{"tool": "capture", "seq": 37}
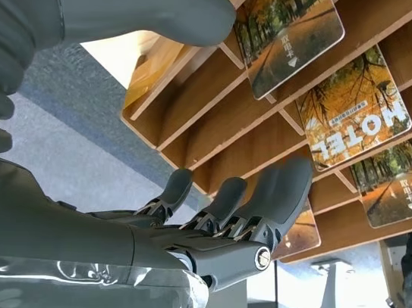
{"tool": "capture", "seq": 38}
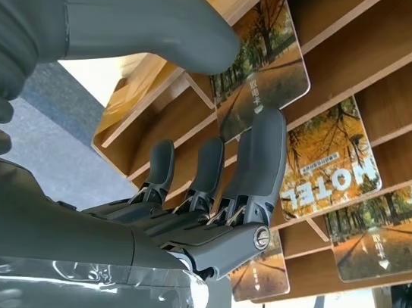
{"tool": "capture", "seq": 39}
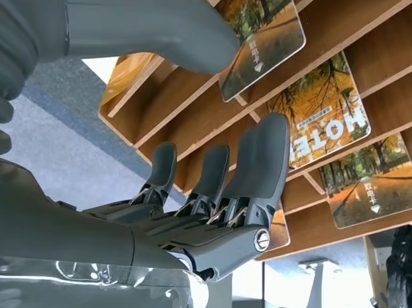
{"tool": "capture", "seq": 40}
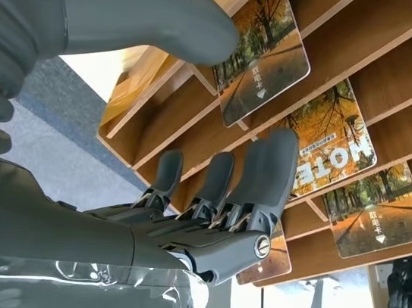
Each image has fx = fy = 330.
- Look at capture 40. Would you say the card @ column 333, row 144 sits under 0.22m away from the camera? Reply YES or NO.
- YES
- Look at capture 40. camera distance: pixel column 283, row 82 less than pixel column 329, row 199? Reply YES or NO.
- YES
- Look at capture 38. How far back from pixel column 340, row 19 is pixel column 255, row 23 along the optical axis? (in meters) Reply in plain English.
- By about 0.026m.
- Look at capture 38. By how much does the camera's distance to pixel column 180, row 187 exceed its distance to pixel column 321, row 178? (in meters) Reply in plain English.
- By about 0.054m.
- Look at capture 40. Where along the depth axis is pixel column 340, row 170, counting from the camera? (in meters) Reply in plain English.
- 0.133m or so.
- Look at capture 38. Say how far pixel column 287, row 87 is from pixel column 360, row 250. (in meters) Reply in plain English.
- ~0.088m
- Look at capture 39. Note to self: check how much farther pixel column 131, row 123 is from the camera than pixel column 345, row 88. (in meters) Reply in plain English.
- 0.090m more distance.
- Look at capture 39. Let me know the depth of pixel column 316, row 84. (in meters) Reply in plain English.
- 0.151m.
